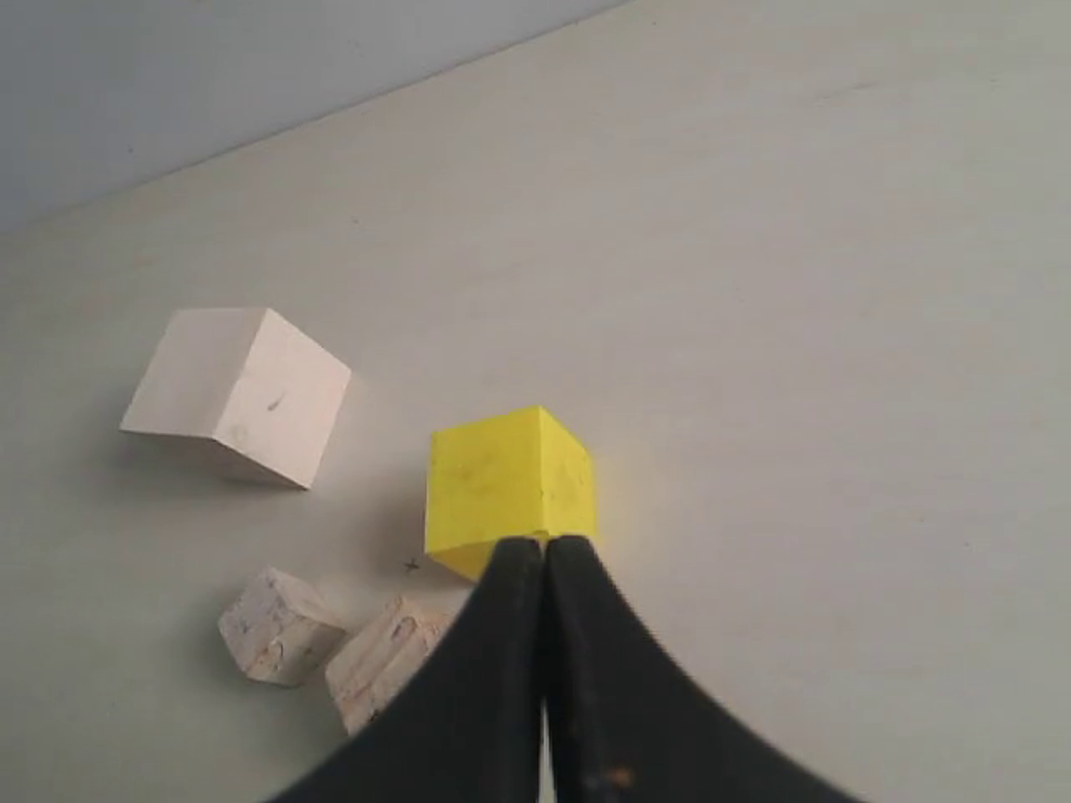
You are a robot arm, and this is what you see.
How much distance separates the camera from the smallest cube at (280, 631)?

Estimated at 16 in.

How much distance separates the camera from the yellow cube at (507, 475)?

Estimated at 14 in.

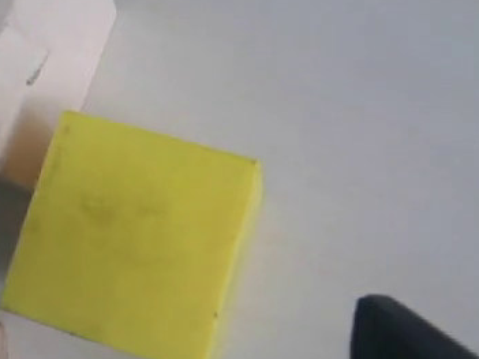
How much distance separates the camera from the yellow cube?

Estimated at 7 in.

